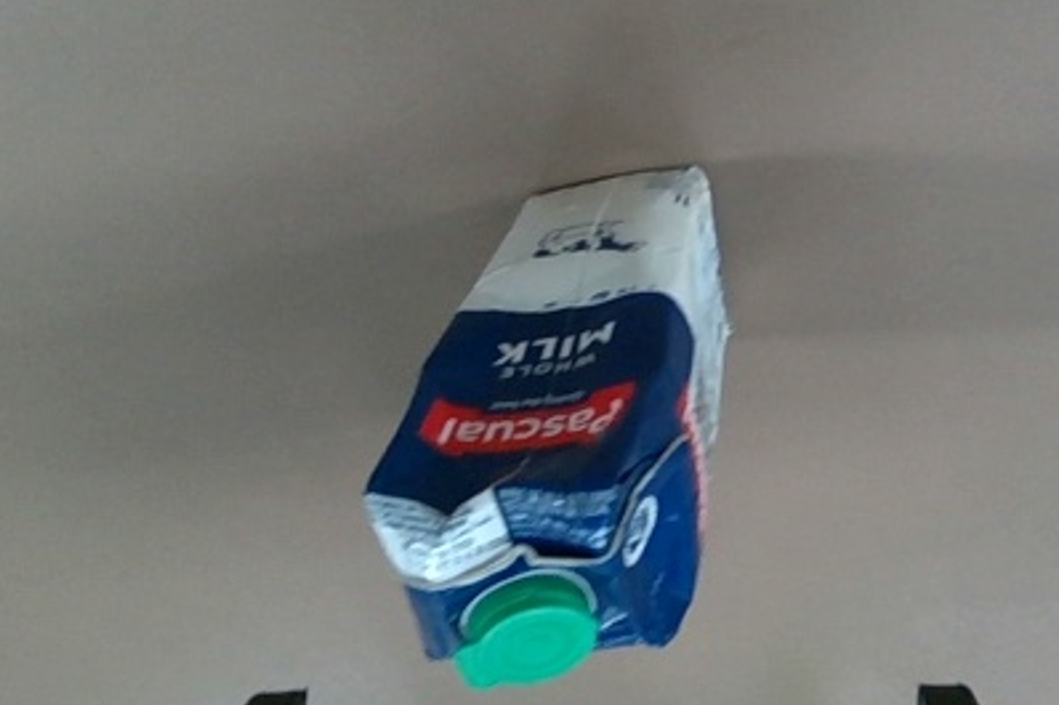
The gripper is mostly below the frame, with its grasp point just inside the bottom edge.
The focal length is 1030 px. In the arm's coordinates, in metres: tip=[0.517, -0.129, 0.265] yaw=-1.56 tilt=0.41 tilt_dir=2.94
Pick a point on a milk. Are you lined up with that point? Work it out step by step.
Milk: pixel (568, 448)
Going straight down, the gripper lands at: (708, 138)
Gap right in the picture ≈ -0.023 m
Gap up in the picture ≈ -0.015 m
Picture right, in the arm's axes = (cos(yaw), sin(yaw)) = (cos(-1.56), sin(-1.56)) = (0.011, -1.000)
Picture up, in the arm's axes = (-sin(yaw), cos(yaw)) = (1.000, 0.011)
Move = gap right × picture right + gap up × picture up = -0.023 × (0.011, -1.000) + (-0.015) × (1.000, 0.011) = (-0.015, 0.023) m
Target = tip + move = (0.517, -0.129) + (-0.015, 0.023) = (0.502, -0.106) m
Distance to move = √((-0.015)² + 0.023²) = 0.027 m
Lined up (within 0.02 m)? 0.027 ≥ 0.02, so no
